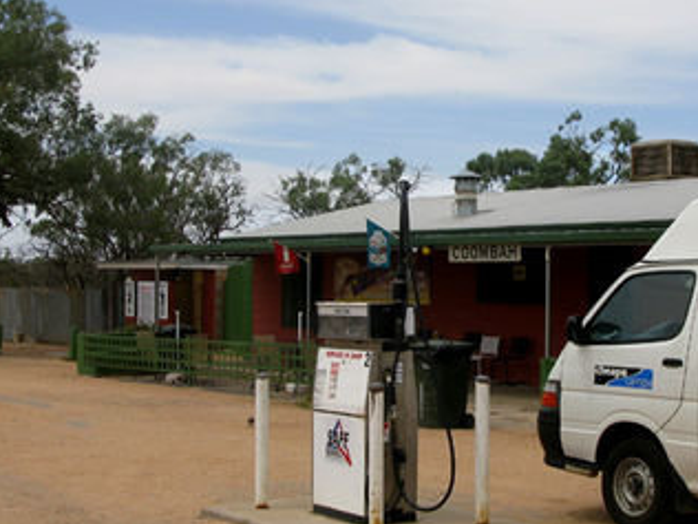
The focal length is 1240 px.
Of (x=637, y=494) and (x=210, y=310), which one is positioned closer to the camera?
(x=637, y=494)

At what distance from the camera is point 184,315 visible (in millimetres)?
31653

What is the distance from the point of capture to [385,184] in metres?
51.6

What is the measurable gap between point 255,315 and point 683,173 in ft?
34.3

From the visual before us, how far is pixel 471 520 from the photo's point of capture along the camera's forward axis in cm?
915

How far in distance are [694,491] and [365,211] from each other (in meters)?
19.8

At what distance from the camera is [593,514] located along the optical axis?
9817mm

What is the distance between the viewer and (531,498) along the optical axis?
10.7 metres

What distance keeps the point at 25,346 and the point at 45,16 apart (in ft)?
31.2

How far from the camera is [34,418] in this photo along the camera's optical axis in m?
17.0

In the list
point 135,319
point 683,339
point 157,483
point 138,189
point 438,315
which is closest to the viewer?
point 683,339

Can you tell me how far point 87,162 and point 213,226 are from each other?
13323 mm

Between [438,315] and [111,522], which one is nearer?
[111,522]

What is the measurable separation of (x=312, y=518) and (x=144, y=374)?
50.6 feet

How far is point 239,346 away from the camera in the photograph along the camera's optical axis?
21.3 metres

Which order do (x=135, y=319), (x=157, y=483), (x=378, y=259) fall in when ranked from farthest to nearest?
(x=135, y=319), (x=378, y=259), (x=157, y=483)

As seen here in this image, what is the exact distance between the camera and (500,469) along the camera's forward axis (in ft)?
41.0

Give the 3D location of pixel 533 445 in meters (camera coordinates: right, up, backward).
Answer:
(2.17, -2.16, -14.45)

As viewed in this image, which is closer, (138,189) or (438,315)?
(438,315)

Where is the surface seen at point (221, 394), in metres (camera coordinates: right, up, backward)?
(-2.10, -2.20, -20.77)

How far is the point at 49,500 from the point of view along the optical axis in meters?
10.4

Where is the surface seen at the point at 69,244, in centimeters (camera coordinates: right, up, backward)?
(-975, 62, -4431)

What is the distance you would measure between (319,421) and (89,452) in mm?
5243
